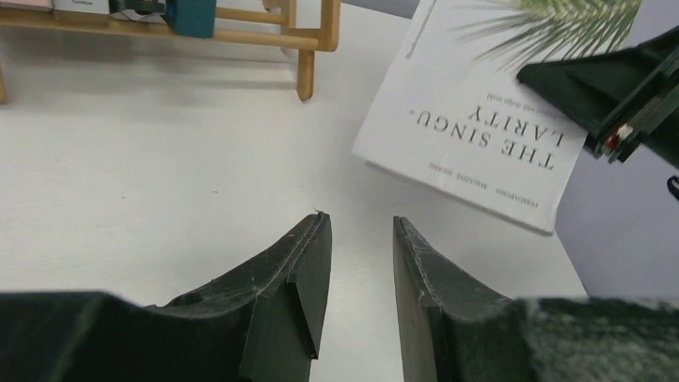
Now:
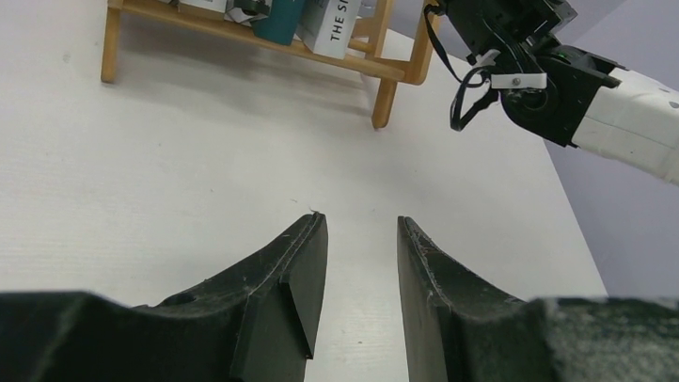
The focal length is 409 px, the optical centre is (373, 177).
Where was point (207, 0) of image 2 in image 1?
[86, 3]
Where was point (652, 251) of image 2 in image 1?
[587, 176]
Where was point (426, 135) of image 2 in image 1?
[357, 99]
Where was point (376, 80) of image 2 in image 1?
[295, 51]
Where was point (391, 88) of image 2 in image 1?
[309, 59]
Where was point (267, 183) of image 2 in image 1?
[194, 177]
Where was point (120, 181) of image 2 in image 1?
[36, 202]
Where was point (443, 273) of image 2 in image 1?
on the gripper
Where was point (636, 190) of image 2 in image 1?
hidden
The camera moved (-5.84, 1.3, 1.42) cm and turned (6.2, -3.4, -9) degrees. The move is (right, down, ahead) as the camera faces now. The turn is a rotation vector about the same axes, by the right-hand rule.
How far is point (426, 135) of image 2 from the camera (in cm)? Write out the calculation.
In image 1: (357, 99)
Lens distortion: small
With the camera's turn undone = (357, 99) rotated by (-6.2, 3.4, 9) degrees = (390, 144)
Parallax in x = 390 - 426 = -36 px
Pixels from centre = 390 - 373 = 17 px
Depth = (focal length * move right - pixels from centre * move ahead) / parallax = (409 * (-5.84) - 17 * 1.42) / (-36) = (-2388.56 - 24.14) / (-36) = -2412.7 / (-36) = 67.0 cm
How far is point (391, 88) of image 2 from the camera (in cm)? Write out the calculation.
In image 1: (309, 59)
Lens distortion: small
With the camera's turn undone = (309, 59) rotated by (-6.2, 3.4, 9) degrees = (350, 100)
Parallax in x = 350 - 391 = -41 px
Pixels from centre = 350 - 373 = -23 px
Depth = (focal length * move right - pixels from centre * move ahead) / parallax = (409 * (-5.84) - (-23) * 1.42) / (-41) = (-2388.56 - (-32.66)) / (-41) = -2355.9 / (-41) = 57.5 cm
